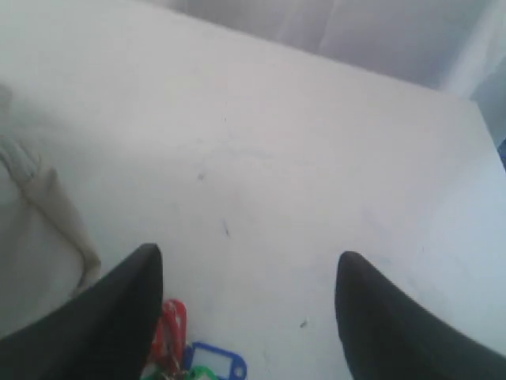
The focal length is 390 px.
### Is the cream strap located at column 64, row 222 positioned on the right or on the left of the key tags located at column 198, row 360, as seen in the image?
left

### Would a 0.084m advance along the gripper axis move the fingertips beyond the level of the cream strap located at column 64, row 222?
No.

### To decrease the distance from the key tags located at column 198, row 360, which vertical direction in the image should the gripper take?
down

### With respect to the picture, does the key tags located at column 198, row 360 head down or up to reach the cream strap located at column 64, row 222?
up

